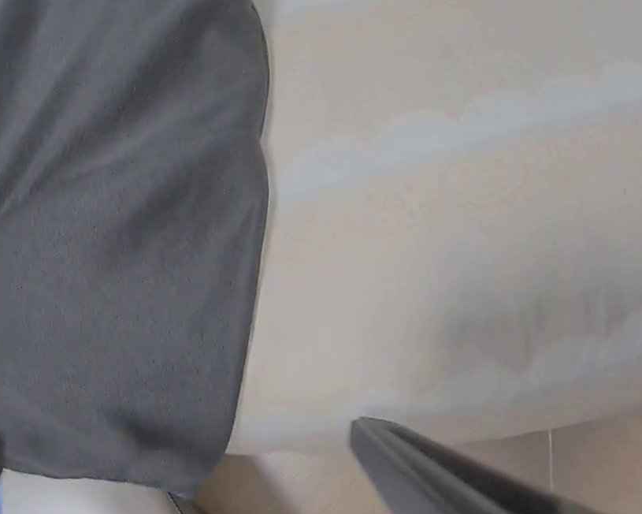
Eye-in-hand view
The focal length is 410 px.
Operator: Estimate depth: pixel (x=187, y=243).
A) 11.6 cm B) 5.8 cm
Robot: A) 11.6 cm
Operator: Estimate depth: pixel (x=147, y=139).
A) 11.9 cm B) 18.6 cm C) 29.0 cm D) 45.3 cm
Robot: A) 11.9 cm
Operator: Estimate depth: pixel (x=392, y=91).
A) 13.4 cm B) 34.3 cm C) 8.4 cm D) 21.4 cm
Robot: A) 13.4 cm
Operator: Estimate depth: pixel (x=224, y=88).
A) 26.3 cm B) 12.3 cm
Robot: B) 12.3 cm
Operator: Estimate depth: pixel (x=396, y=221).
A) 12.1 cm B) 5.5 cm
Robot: A) 12.1 cm
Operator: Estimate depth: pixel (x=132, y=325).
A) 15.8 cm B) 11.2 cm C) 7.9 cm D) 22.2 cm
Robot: B) 11.2 cm
